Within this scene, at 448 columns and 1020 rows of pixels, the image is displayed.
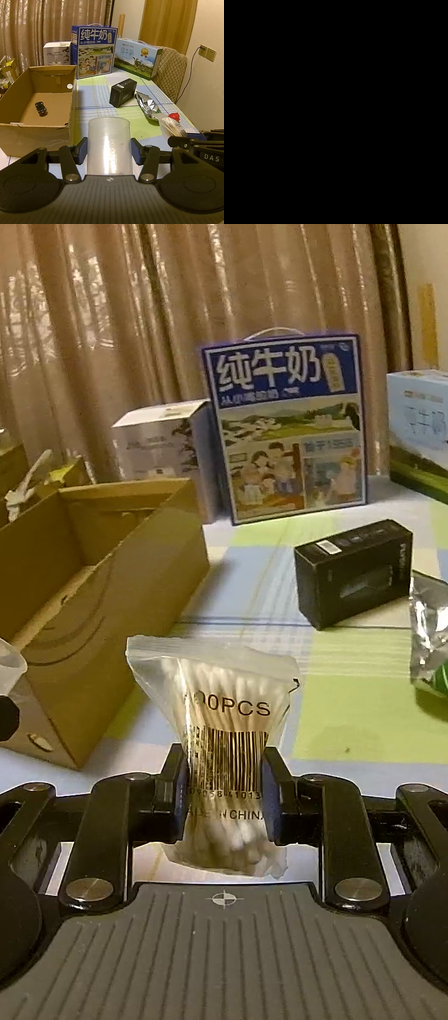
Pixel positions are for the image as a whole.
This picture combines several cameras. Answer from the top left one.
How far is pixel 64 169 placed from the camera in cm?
6.7

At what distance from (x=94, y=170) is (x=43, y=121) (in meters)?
0.351

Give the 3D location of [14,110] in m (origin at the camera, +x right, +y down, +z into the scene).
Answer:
(-0.319, -0.003, 0.331)

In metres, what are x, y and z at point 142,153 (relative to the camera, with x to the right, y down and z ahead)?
(0.025, 0.035, 0.101)

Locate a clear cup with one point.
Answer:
(109, 143)

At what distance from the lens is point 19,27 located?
1003 mm

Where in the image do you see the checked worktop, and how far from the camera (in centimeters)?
(96, 89), 59.7 centimeters

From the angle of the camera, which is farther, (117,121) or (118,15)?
(118,15)

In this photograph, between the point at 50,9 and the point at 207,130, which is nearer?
the point at 207,130

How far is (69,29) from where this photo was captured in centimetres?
128.5

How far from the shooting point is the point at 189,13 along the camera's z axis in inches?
26.74

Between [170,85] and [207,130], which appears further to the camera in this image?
[170,85]

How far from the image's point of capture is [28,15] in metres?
0.959

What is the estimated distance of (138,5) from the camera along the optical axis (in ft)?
2.247

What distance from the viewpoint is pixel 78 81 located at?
0.640m

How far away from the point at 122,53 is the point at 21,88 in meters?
0.626

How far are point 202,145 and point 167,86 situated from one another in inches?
39.95

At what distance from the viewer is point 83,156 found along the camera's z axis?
0.370 feet

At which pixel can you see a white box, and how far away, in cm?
(56,53), 53.5 cm

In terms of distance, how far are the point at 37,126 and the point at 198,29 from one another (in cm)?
123.7
